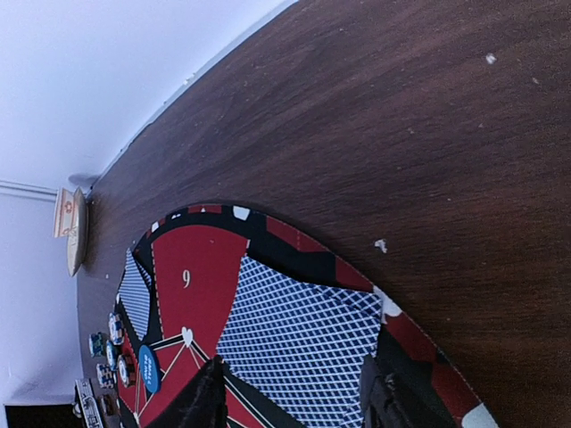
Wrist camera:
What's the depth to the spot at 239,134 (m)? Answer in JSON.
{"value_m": 0.188}

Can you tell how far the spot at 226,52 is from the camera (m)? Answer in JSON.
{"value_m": 0.223}

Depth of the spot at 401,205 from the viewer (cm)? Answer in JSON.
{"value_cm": 11.0}

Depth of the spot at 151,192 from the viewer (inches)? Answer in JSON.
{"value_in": 11.0}

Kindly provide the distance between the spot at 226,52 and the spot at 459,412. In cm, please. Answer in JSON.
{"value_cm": 27.3}

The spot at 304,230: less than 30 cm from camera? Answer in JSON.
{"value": true}

